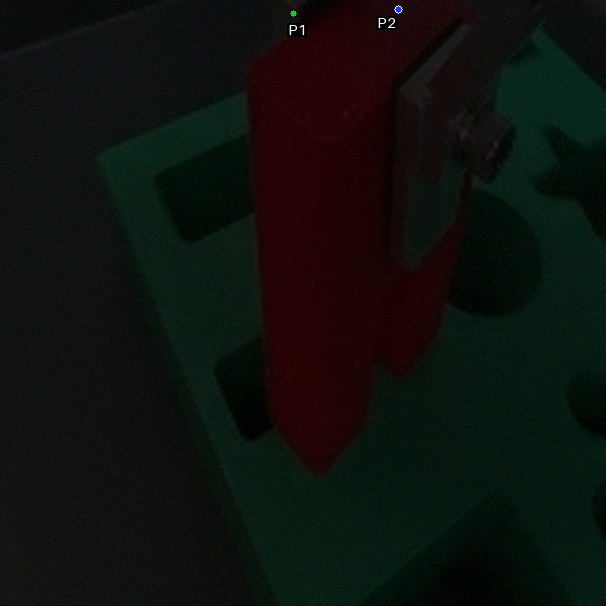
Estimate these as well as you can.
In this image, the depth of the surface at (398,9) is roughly 130 millimetres.
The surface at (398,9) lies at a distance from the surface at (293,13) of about 24 millimetres.
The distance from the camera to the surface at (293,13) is 126 millimetres.
